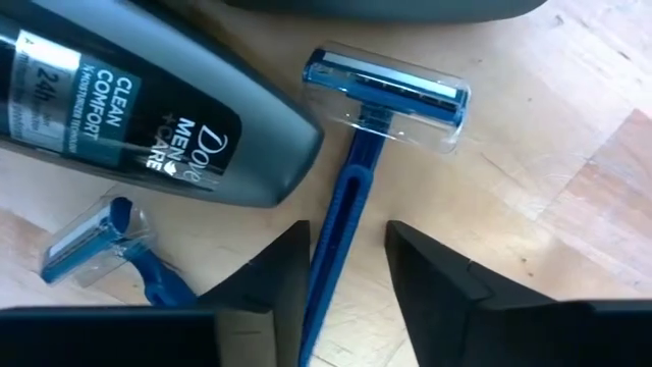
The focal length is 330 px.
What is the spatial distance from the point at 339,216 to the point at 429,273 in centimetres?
3.4

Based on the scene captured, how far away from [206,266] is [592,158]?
0.125 m

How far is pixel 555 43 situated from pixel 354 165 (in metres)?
0.064

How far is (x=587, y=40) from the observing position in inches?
3.53

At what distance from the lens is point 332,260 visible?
0.104m

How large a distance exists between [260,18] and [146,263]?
8.3cm

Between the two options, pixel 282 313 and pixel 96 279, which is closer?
pixel 282 313

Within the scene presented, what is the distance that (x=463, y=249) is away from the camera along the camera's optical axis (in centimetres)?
10.8

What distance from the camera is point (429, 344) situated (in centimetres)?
7.6

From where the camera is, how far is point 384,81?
0.088 metres

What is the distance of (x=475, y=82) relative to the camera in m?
0.093

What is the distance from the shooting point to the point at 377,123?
92mm

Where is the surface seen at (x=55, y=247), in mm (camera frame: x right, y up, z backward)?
(-86, -21, -105)

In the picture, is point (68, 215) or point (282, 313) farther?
point (68, 215)

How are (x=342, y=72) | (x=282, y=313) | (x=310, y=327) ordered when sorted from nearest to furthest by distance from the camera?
(x=282, y=313), (x=342, y=72), (x=310, y=327)

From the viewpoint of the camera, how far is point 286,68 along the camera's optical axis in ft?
0.301

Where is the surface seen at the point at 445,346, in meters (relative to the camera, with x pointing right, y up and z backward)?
(0.025, -0.034, -0.068)
